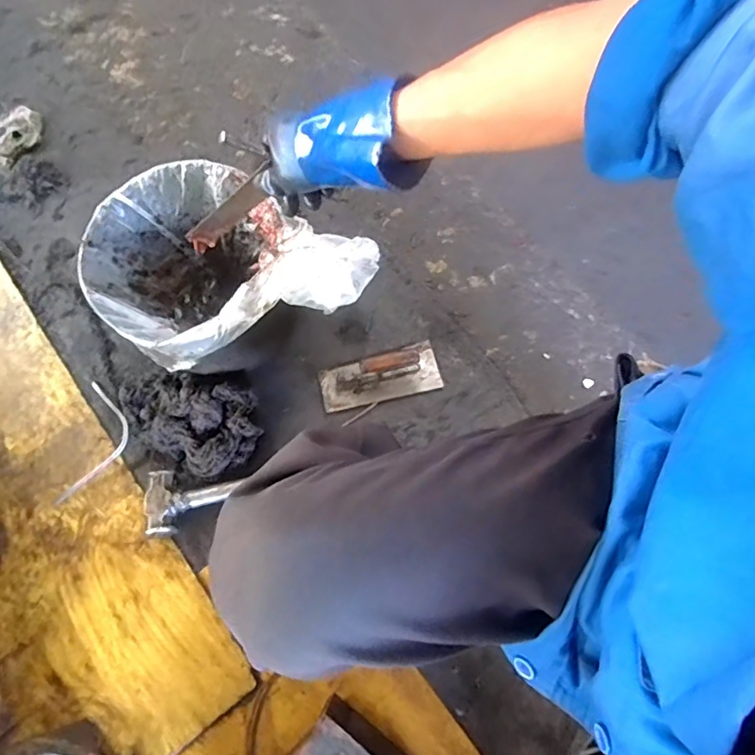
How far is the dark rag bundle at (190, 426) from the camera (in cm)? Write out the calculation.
Edges: (119, 401), (257, 401)
Actual span ~ 22.7 cm
Span in the image = 257 - 119 = 138 px
Focal length ~ 530 px
Distance from the camera = focal length * actual span / span in the image = 530 * 22.7 / 138 = 87.2 cm
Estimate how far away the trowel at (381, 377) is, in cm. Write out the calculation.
Edges: (321, 395), (437, 362)
Actual span ~ 20.1 cm
Span in the image = sqrt((437 - 321)**2 + (395 - 362)**2) = 121 px
Distance from the camera = focal length * actual span / span in the image = 530 * 20.1 / 121 = 88.0 cm
